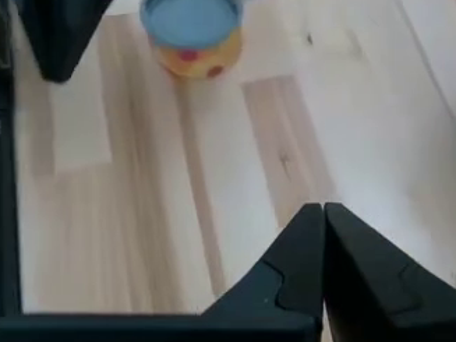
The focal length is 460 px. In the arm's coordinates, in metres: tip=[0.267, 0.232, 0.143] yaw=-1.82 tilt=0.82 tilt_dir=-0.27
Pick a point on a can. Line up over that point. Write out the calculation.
Can: at (193, 10)
Spot straight below the gripper: (294, 310)
Offset right in the image ≈ -0.059 m
Offset up in the image ≈ 0.153 m
Image right, in the arm's axes = (cos(yaw), sin(yaw)) = (cos(-1.82), sin(-1.82)) = (-0.247, -0.969)
Image up, in the arm's axes = (-sin(yaw), cos(yaw)) = (0.969, -0.247)
Move = offset right · image right + offset up · image up = -0.059 · (-0.247, -0.969) + 0.153 · (0.969, -0.247) = (0.163, 0.019) m
Goal = tip + move = (0.267, 0.232) + (0.163, 0.019) = (0.430, 0.251) m
Length of the move = √(0.163² + 0.019²) = 0.164 m
Lined up already (within 0.02 m)? 0.164 ≥ 0.02, so no
